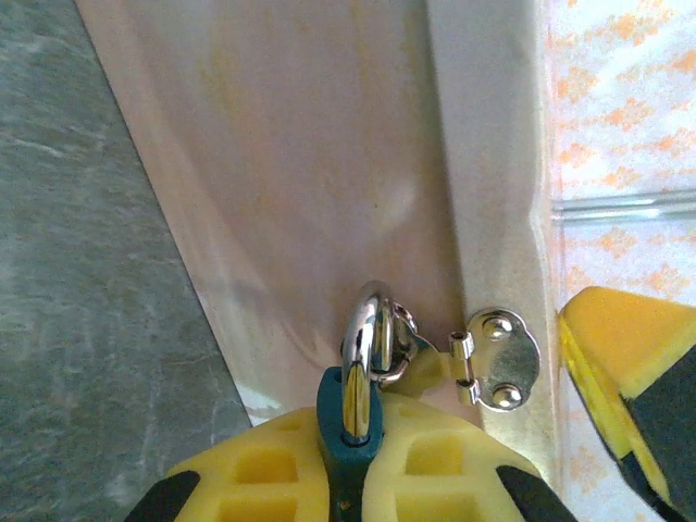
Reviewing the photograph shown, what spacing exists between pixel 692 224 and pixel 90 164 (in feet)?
2.736

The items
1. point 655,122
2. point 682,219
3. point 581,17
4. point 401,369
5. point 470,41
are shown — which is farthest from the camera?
point 682,219

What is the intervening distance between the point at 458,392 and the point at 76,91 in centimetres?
10.7

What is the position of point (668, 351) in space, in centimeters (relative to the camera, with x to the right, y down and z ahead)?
(9.1, 2.5, 11.8)

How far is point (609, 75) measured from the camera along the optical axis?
1.644 ft

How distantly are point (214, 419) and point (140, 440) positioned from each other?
0.076 feet

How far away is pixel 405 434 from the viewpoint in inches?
2.97

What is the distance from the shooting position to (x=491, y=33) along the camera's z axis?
0.076 metres

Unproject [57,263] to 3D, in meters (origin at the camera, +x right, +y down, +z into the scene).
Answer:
(-0.056, 0.000, 0.083)

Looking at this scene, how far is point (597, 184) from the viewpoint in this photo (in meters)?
0.690

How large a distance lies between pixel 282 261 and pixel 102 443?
5.6cm

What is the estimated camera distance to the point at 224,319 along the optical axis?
117 mm

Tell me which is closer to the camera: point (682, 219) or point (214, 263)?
point (214, 263)

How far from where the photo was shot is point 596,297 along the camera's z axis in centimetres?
14.5

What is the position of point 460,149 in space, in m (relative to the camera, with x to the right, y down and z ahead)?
(0.024, -0.023, 0.086)

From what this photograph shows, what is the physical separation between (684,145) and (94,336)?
74.1 cm

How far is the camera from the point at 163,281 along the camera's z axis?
10.4 cm

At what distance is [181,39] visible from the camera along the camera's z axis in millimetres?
92

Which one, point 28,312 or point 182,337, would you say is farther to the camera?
point 182,337

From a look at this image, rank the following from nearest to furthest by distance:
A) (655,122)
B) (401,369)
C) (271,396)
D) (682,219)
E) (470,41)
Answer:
(470,41) < (401,369) < (271,396) < (655,122) < (682,219)

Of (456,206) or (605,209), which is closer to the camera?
(456,206)

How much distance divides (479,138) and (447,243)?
2.3cm

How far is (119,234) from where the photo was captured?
0.095 m
